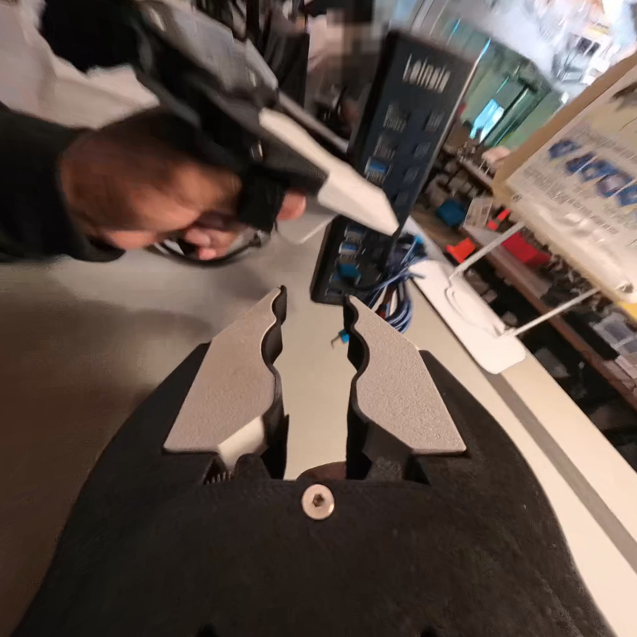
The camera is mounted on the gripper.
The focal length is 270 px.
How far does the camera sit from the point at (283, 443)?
0.192 m
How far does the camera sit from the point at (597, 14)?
4.068 m
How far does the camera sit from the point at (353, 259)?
0.193 m
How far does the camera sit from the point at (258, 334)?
0.101 m
